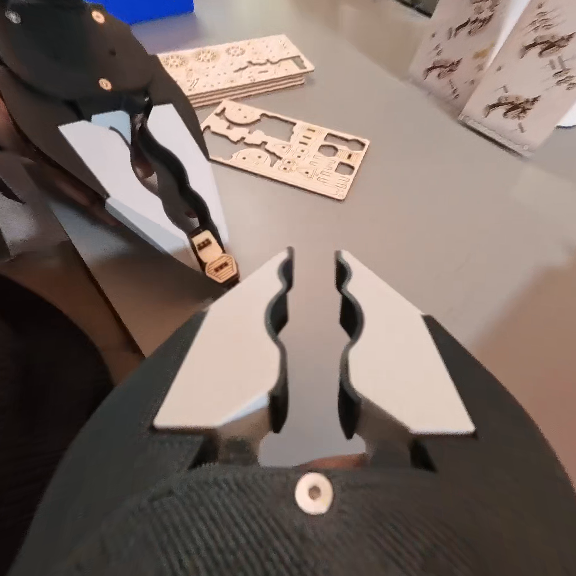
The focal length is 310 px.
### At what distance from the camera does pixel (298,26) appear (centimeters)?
In camera coordinates, pixel (298,26) has a depth of 43.2 centimeters.

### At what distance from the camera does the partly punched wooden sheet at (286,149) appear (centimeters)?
In camera coordinates, the partly punched wooden sheet at (286,149) has a depth of 30.1 centimeters.

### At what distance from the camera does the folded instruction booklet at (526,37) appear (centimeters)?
In camera coordinates, the folded instruction booklet at (526,37) has a depth of 26.3 centimeters.

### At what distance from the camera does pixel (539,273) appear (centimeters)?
In camera coordinates, pixel (539,273) has a depth of 23.1 centimeters.

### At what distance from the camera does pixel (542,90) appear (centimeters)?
In camera coordinates, pixel (542,90) has a depth of 26.7 centimeters.

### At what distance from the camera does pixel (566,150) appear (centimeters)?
In camera coordinates, pixel (566,150) has a depth of 30.4 centimeters.

